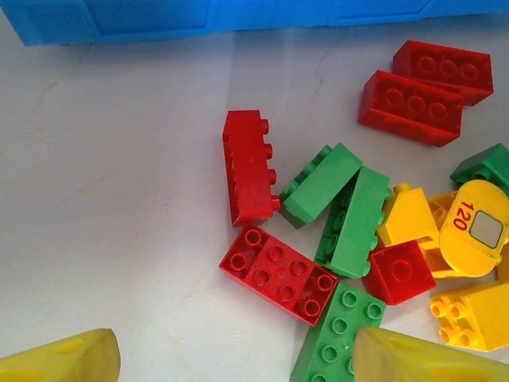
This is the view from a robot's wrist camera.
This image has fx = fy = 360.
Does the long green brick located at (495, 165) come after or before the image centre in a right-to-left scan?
Before
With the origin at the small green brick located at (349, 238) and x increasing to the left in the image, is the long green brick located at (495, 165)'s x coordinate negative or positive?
Negative
